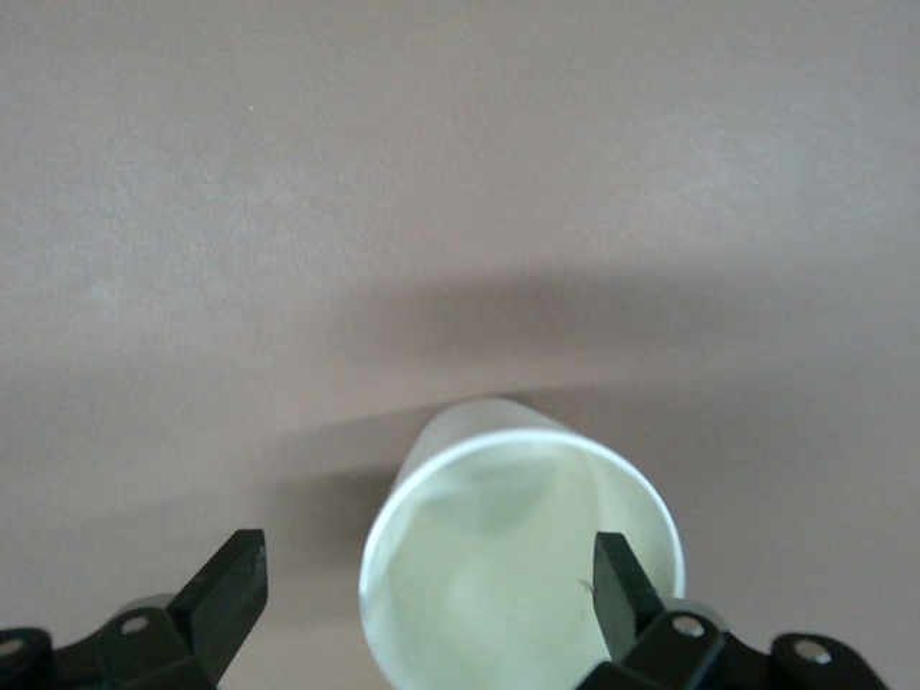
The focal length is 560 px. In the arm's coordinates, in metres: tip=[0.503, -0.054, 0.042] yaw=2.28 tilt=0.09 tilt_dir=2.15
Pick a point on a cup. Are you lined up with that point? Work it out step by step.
Cup: pixel (477, 564)
Spot straight below the gripper: (426, 514)
Gap right in the picture: about 0.017 m
Gap up in the picture: about -0.015 m
Picture right, in the arm's axes = (cos(yaw), sin(yaw)) = (cos(2.28), sin(2.28)) = (-0.651, 0.759)
Picture up, in the arm's axes = (-sin(yaw), cos(yaw)) = (-0.759, -0.651)
Move = gap right * picture right + gap up * picture up = 0.017 * (-0.651, 0.759) + (-0.015) * (-0.759, -0.651) = (0.000, 0.023) m
Target = tip + move = (0.503, -0.054) + (0.000, 0.023) = (0.503, -0.031) m
Distance to move = sqrt(0.000^2 + 0.023^2) = 0.023 m
Lined up (within 0.02 m)? 0.023 >= 0.02, so no
